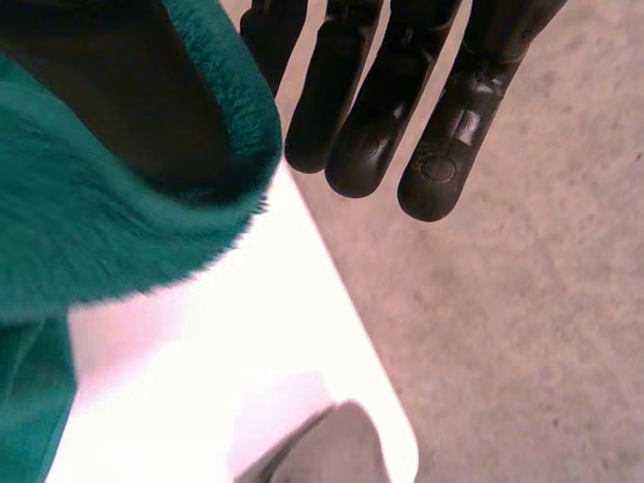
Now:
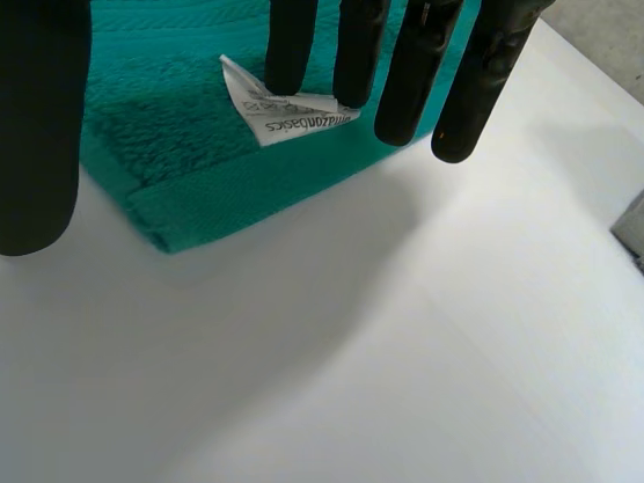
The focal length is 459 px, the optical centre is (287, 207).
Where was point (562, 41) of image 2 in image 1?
[329, 266]
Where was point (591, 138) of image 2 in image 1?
[277, 388]
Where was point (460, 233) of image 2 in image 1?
out of view
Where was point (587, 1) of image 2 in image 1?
[352, 246]
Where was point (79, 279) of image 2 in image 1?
out of view
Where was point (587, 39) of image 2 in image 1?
[346, 269]
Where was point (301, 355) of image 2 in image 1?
out of view
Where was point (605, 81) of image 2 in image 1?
[341, 308]
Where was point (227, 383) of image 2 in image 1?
out of view
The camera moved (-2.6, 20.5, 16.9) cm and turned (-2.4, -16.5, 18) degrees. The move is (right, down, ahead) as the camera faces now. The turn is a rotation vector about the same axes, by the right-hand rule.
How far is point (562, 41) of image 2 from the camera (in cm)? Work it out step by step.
Same point in image 1: (329, 266)
Lens distortion: small
Corrected for the turn = (329, 266) rotated by (2.4, 16.5, -18) degrees = (482, 212)
Disparity in y = 212 - 41 = 171 px
Pixels from centre = 212 - 207 = 5 px
Depth = (focal length · move down - pixels from centre · move ahead) / disparity = (459 · 20.5 - 5 · 16.9) / 171 = (9409.5 - 84.5) / 171 = 9325 / 171 = 54.5 cm
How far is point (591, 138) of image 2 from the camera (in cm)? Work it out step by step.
Same point in image 1: (277, 388)
Lens distortion: small
Corrected for the turn = (277, 388) rotated by (2.4, 16.5, -18) degrees = (466, 348)
Disparity in y = 348 - 138 = 210 px
Pixels from centre = 348 - 207 = 141 px
Depth = (focal length · move down - pixels from centre · move ahead) / disparity = (459 · 20.5 - 141 · 16.9) / 210 = (9409.5 - 2382.9) / 210 = 7026.6 / 210 = 33.5 cm
